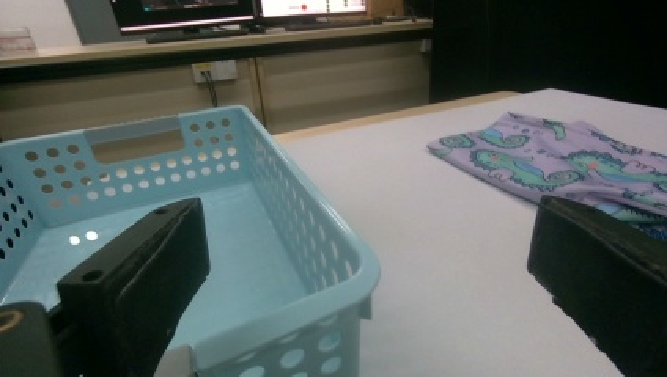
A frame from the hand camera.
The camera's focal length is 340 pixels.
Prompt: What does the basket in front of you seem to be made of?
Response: Plastic

Prompt: What is the depth separation between the surface at (327, 327) and the basket located at (236, 236), the farther of the two? Round it. Tell me briefly.
Response: Something like 16 cm.

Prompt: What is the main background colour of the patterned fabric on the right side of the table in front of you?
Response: Light purple

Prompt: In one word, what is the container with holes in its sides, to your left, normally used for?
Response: Storage

